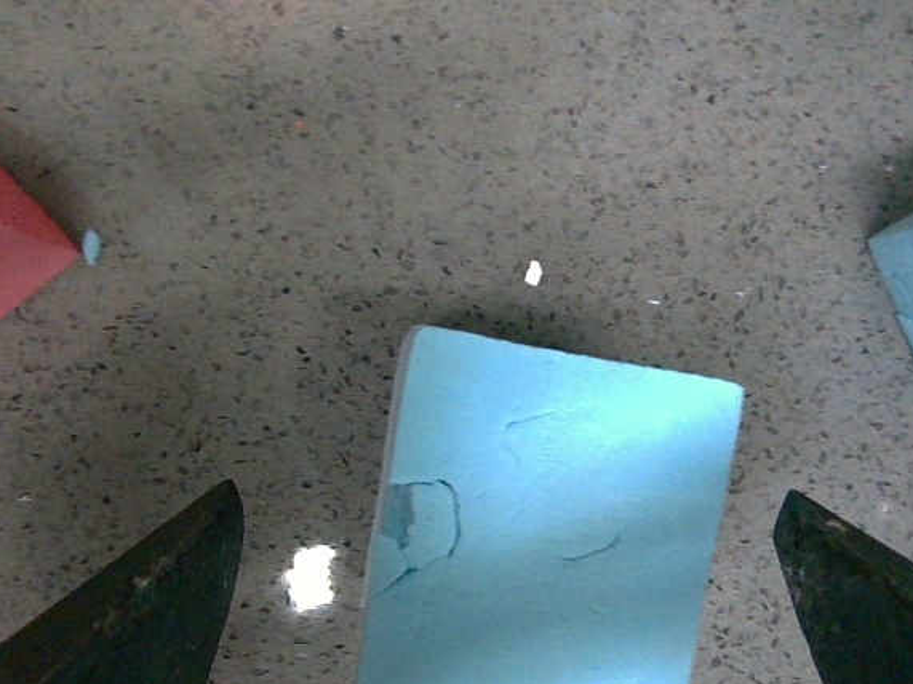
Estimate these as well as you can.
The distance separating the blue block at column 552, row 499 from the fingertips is 0.008 m.
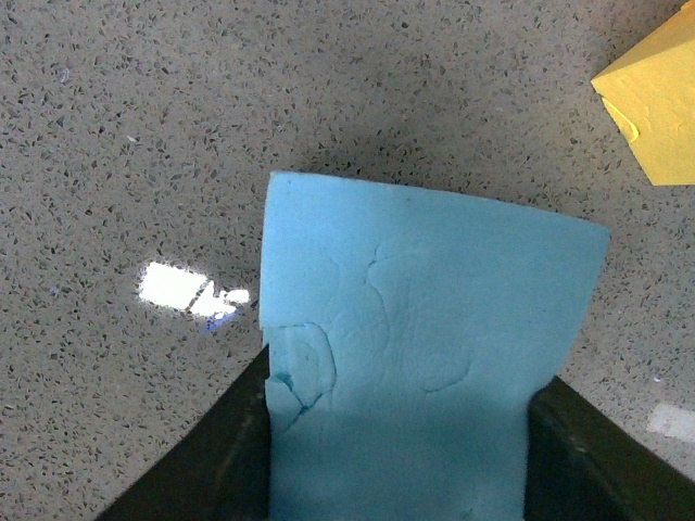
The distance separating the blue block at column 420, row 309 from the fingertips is 0.030 m.
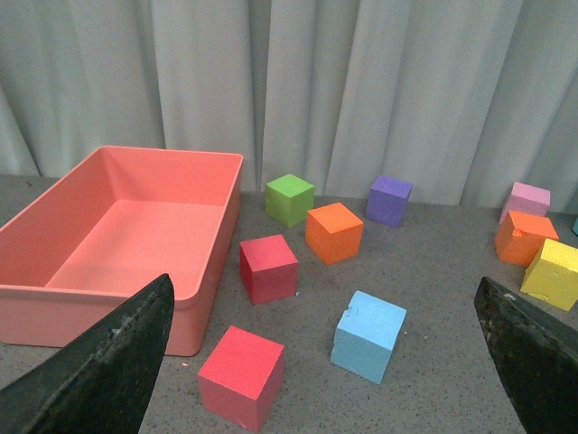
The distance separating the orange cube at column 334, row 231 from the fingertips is 0.408 m.
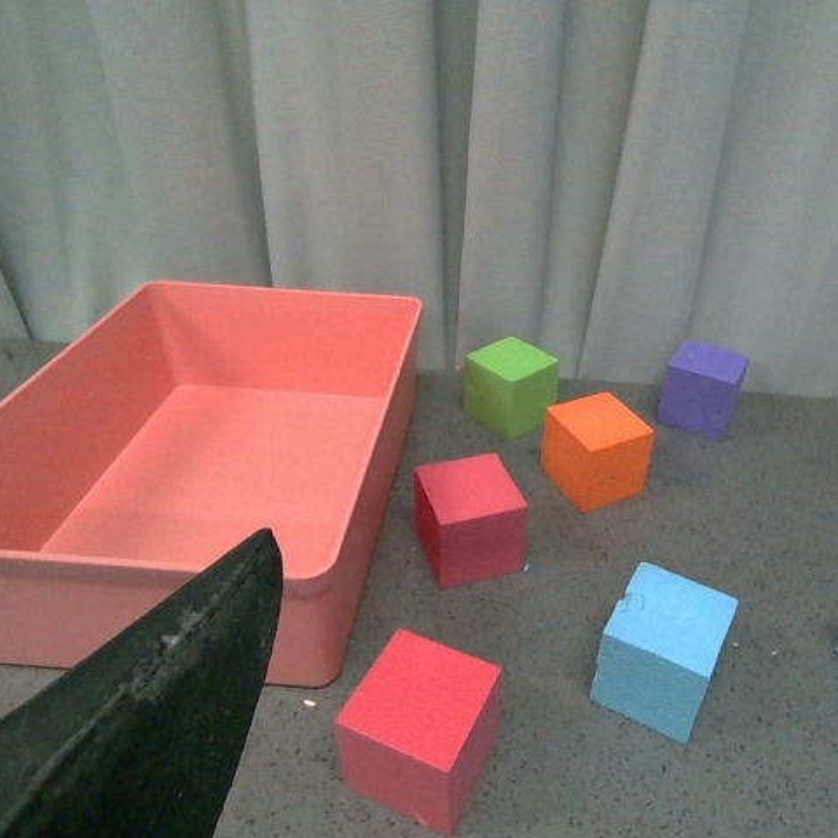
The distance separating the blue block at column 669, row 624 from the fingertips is 0.294 m.
